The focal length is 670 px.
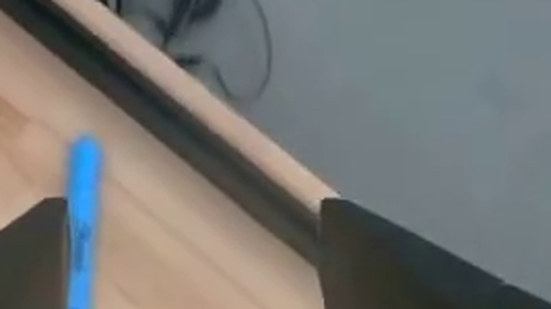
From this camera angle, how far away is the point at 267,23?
132.8 centimetres

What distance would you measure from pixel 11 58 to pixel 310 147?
0.964 m

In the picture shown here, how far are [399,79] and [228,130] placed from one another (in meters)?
1.041

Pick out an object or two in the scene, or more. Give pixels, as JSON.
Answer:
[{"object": "blue marker", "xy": [79, 252]}]

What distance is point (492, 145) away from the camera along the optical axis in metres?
1.402

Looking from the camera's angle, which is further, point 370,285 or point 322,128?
point 322,128

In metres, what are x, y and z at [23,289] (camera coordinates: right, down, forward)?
(-0.027, 0.015, 0.070)

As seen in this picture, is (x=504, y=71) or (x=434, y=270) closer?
(x=434, y=270)

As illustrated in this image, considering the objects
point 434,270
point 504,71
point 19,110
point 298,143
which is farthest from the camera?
point 504,71

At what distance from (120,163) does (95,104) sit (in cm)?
3.8

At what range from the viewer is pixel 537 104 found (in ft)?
4.732

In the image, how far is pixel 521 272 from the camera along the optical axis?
4.472 feet

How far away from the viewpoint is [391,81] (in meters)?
1.373

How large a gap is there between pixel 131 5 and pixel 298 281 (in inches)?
39.09

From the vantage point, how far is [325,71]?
1341mm

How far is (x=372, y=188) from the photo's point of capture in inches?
52.07

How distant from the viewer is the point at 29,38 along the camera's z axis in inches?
14.64

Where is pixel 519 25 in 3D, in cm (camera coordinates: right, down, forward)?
(48.2, -26.5, 146.6)
